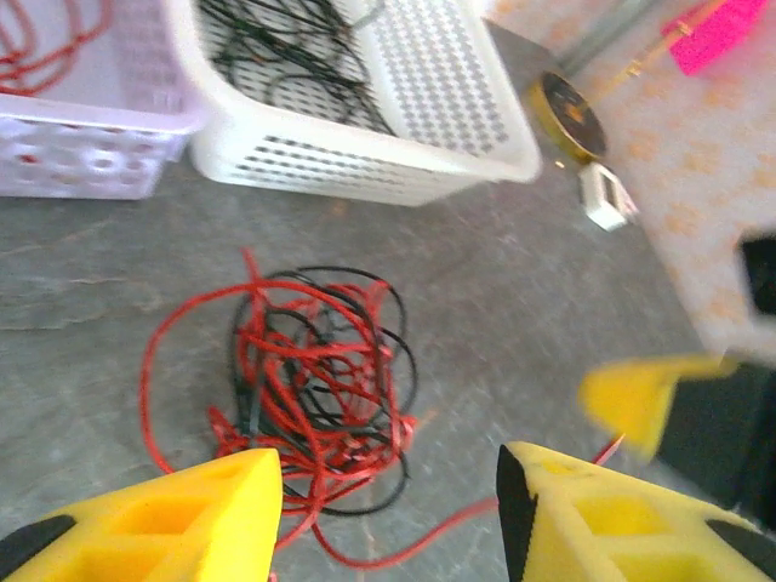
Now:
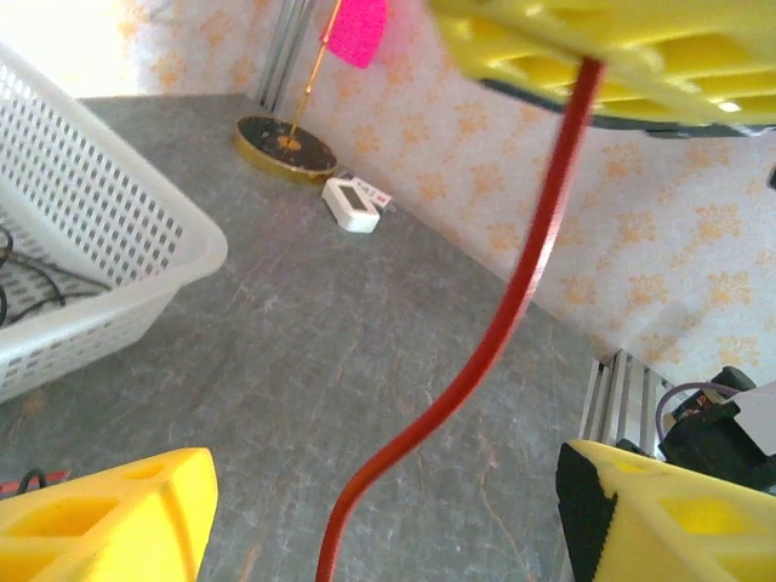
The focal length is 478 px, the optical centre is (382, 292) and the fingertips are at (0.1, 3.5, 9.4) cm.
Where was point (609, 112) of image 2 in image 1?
out of view
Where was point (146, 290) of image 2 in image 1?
[474, 165]
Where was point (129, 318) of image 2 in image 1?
[435, 180]
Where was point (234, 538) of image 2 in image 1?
[423, 394]
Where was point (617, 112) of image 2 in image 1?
out of view
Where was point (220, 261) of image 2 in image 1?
[530, 176]
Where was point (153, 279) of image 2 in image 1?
[478, 161]
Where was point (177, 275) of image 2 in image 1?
[496, 168]
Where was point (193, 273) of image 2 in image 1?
[508, 173]
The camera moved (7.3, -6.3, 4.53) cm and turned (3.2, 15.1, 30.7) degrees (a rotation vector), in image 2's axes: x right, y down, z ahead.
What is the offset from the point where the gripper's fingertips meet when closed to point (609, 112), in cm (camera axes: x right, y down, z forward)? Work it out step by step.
Match in image 1: out of view, so can't triangulate
Depth by eye ≈ 7.6 cm
Right of the camera = (x - centre x) · depth / focal length = (609 - 382) · 7.6 / 478 = 3.6 cm
Down from the camera = (y - centre y) · depth / focal length = (112 - 292) · 7.6 / 478 = -2.9 cm
Offset = (right, down, depth) - fingertips = (3.6, -2.9, 7.6) - (0.1, 3.5, 9.4) = (3.5, -6.4, -1.8) cm
Would the fingertips close on that exact spot? no
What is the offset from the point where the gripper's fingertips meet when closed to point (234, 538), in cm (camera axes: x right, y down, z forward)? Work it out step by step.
Match in image 1: (423, 394)
Lens distortion: small
With the camera's turn undone = (423, 394) rotated by (-3.2, -15.1, -30.7) degrees = (356, 418)
Parallax in x = 356 - 234 = 122 px
Pixels from centre = 356 - 382 = -26 px
Depth = (focal length · move right - pixels from centre · move ahead) / parallax = (478 · 7.3 - (-26) · 4.53) / 122 = (3489.4 - (-117.78)) / 122 = 3607.18 / 122 = 29.6 cm
Right of the camera ≈ -9.2 cm
Down from the camera ≈ 15.4 cm
Offset = (right, down, depth) - fingertips = (-9.2, 15.4, 29.6) - (0.1, 3.5, 9.4) = (-9.3, 11.9, 20.2) cm
Would the fingertips close on that exact spot? no
